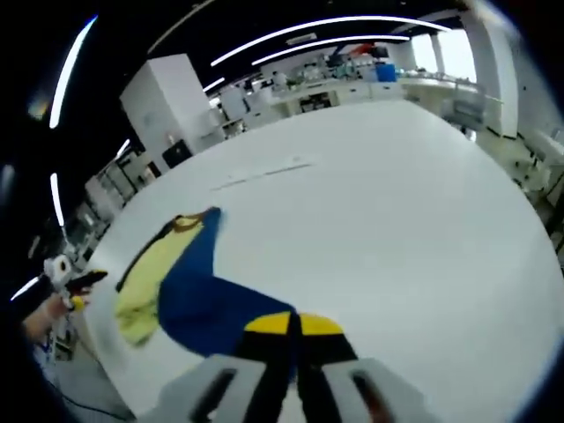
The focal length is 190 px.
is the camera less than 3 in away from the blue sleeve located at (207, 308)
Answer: no
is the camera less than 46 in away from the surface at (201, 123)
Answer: no
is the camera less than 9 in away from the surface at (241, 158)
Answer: no
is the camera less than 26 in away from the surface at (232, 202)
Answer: yes
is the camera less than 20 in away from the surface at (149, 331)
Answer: yes
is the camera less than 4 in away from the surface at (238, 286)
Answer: no
